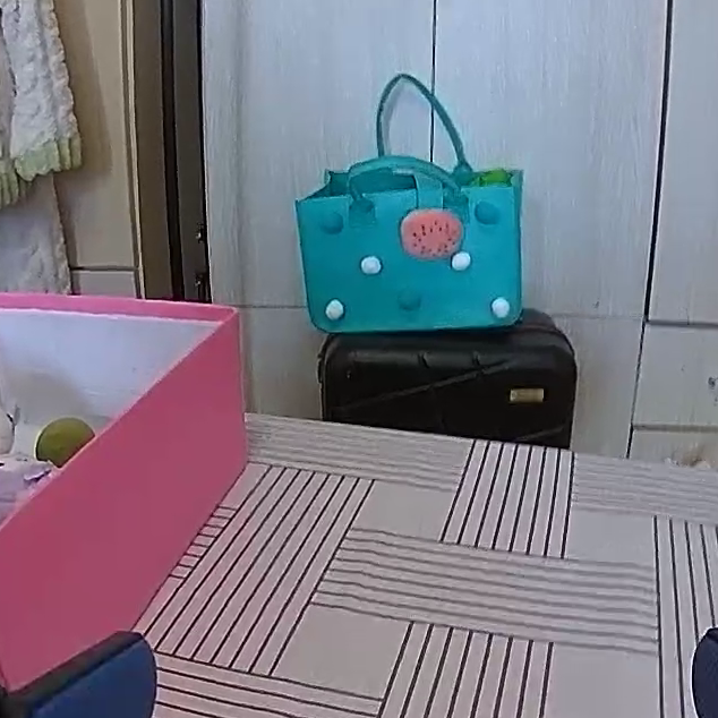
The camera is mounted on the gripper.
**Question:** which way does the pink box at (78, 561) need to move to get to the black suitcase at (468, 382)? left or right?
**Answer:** right

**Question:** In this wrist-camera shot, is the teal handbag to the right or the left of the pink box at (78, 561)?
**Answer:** right

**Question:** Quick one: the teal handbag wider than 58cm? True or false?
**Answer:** False.

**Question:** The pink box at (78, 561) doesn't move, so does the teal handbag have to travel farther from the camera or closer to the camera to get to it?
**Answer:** closer

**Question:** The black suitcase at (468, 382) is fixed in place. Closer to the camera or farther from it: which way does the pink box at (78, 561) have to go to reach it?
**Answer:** farther

